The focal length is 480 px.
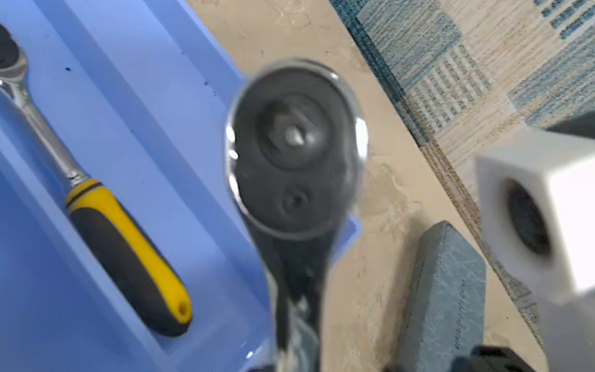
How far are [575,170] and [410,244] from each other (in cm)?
39.6

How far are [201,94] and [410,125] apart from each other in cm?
43.5

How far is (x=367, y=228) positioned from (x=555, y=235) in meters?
0.36

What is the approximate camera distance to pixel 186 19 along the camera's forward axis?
0.27 m

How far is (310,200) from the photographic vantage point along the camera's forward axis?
91 mm

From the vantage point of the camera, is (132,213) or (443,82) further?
(443,82)

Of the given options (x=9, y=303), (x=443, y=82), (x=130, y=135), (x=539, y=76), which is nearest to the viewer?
(x=9, y=303)

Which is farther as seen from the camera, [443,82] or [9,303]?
[443,82]

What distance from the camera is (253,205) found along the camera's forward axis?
93mm

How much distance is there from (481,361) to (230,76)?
0.601 ft

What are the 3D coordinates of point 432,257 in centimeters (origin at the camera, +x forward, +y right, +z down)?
(45.1, 12.5, 5.8)

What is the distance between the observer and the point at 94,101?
233 mm

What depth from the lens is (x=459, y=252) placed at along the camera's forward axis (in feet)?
1.53

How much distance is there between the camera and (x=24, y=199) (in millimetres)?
184

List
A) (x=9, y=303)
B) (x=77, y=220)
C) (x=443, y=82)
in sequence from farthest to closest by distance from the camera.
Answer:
(x=443, y=82)
(x=9, y=303)
(x=77, y=220)

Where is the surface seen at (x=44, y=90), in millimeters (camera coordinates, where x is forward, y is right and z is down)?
(221, -113, -42)

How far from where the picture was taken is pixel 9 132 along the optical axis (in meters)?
0.20

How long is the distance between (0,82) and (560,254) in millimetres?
206

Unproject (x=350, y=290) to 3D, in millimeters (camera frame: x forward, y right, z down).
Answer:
(415, 45, 78)

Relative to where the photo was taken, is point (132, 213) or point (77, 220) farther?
point (132, 213)

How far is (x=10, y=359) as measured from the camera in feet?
0.67

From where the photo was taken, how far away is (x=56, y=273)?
0.740ft

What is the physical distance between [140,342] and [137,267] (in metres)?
0.03
